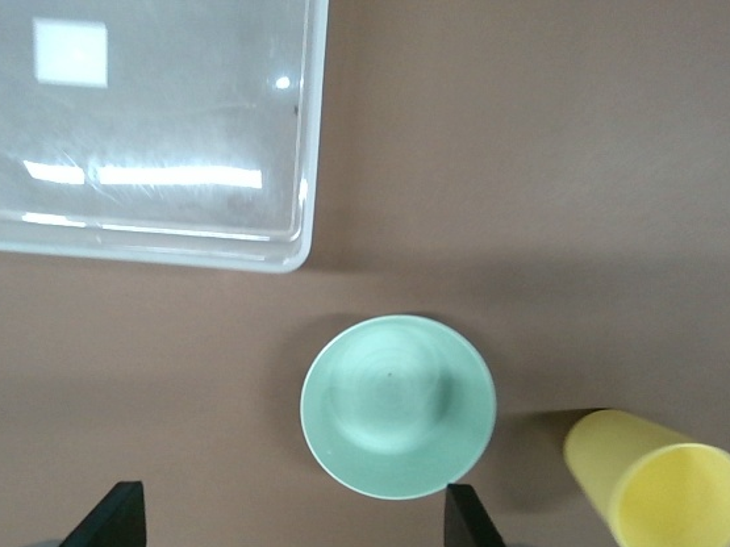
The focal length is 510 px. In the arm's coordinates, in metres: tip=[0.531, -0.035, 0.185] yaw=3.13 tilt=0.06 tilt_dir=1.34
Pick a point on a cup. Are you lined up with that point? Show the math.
Cup: at (666, 492)
Spot straight below the gripper: (314, 377)
Error right in the picture ≈ 0.227 m
Error up in the picture ≈ -0.075 m
Picture right, in the arm's axes = (cos(yaw), sin(yaw)) = (cos(3.13), sin(3.13)) = (-1.000, 0.012)
Picture up, in the arm's axes = (-sin(yaw), cos(yaw)) = (-0.012, -1.000)
Move = error right · picture right + error up · picture up = 0.227 · (-1.000, 0.012) + (-0.075) · (-0.012, -1.000) = (-0.226, 0.078) m
Target = tip + move = (0.531, -0.035) + (-0.226, 0.078) = (0.305, 0.043) m
Length of the move = √((-0.226)² + 0.078²) = 0.239 m
Lined up (within 0.02 m)? 0.239 ≥ 0.02, so no
